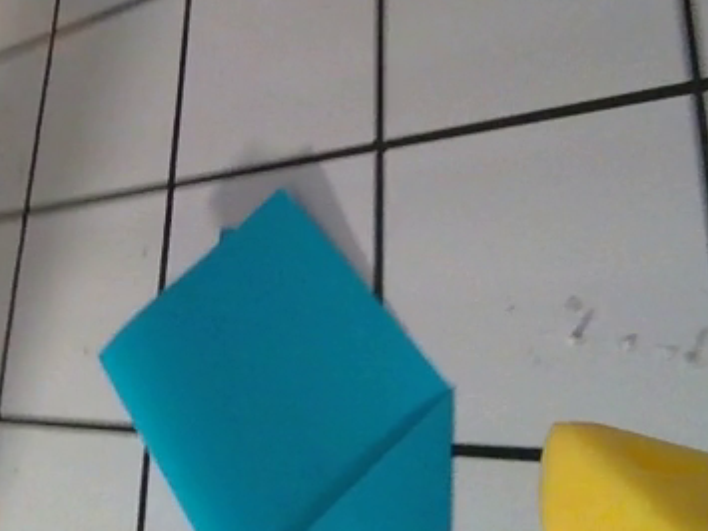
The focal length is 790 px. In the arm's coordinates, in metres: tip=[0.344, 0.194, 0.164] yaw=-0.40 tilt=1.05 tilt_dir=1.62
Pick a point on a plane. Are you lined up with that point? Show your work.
Plane: at (284, 444)
Where the gripper would land, going straight down: (620, 505)
Gap right in the picture ≈ -0.098 m
Gap up in the picture ≈ 0.023 m
Picture right, in the arm's axes = (cos(yaw), sin(yaw)) = (cos(-0.40), sin(-0.40)) = (0.921, -0.389)
Picture up, in the arm's axes = (-sin(yaw), cos(yaw)) = (0.389, 0.921)
Move = gap right * picture right + gap up * picture up = -0.098 * (0.921, -0.389) + 0.023 * (0.389, 0.921) = (-0.081, 0.059) m
Goal = tip + move = (0.344, 0.194) + (-0.081, 0.059) = (0.263, 0.253) m
Distance to move = sqrt((-0.081)^2 + 0.059^2) = 0.100 m
Lined up (within 0.02 m)? 0.100 >= 0.02, so no
